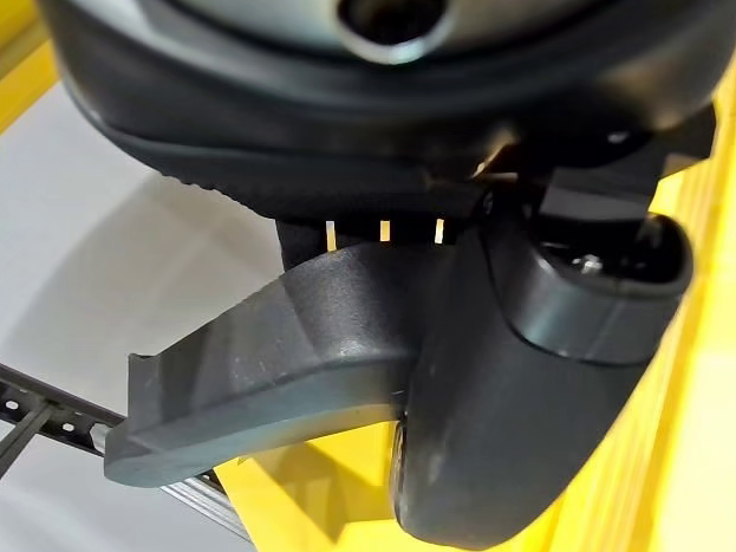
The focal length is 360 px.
> the depth at the spot at (301, 157) in centimetres?
6.4 centimetres
> How far from the camera would you say the spot at (444, 93) is in centimetres?
5.4 centimetres
> What is the distance between the spot at (437, 109) and the spot at (600, 215), measured point to point in centimetres?
3.4 centimetres
> From the camera, how far is the spot at (632, 338) in centimetres?
6.1 centimetres
